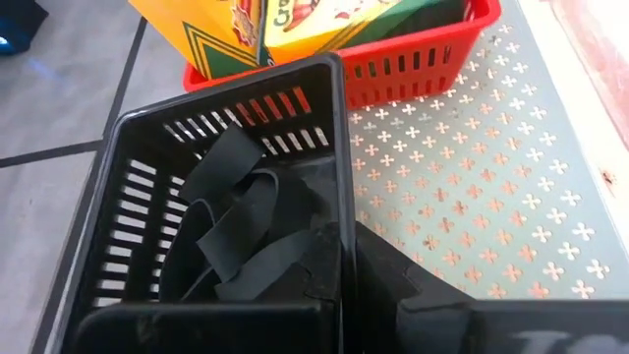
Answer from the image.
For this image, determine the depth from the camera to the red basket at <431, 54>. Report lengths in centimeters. roughly 15.0 cm
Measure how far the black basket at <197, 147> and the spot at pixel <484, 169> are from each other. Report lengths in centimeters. roughly 14.8 cm
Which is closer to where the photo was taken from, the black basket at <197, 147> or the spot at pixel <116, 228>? the spot at pixel <116, 228>
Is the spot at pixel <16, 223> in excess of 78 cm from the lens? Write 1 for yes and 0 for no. 1
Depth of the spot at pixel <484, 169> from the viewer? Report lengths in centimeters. roughly 15.9 cm
